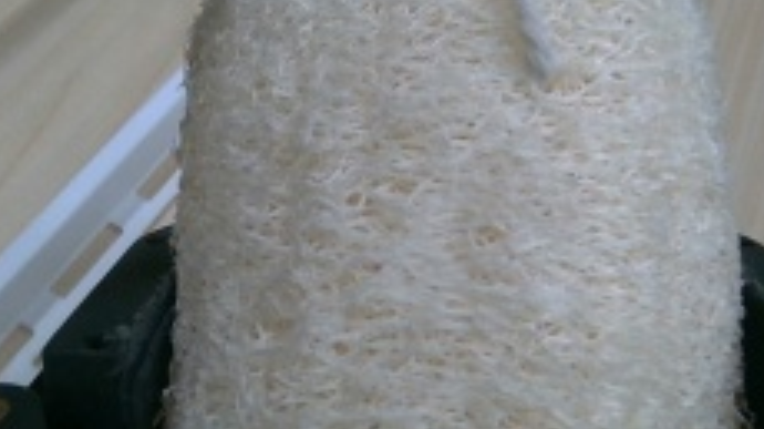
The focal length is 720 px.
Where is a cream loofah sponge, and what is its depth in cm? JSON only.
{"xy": [453, 257], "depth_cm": 6.4}
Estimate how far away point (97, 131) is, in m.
0.198
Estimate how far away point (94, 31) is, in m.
0.215
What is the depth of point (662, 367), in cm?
6.4
